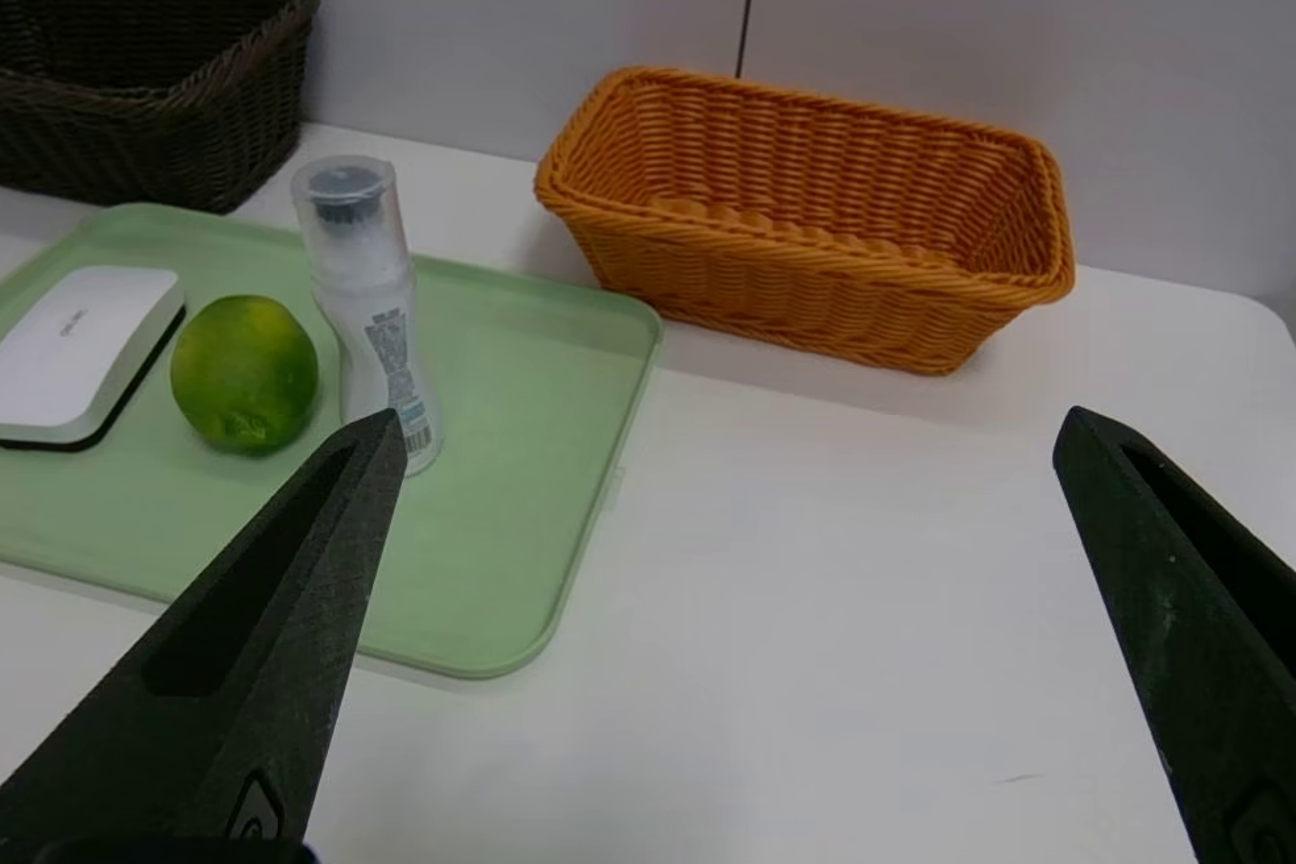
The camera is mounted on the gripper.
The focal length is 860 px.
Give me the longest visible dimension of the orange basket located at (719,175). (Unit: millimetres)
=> 289 millimeters
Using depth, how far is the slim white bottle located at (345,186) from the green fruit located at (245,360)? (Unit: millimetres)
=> 115 millimeters
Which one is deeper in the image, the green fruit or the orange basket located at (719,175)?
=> the orange basket
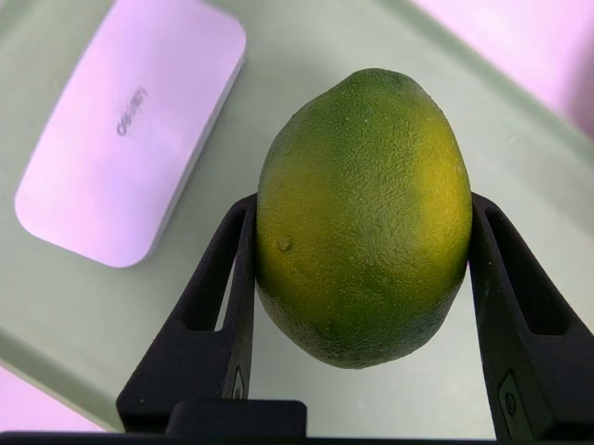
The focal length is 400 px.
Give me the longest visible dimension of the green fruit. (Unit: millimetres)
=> 82 millimeters
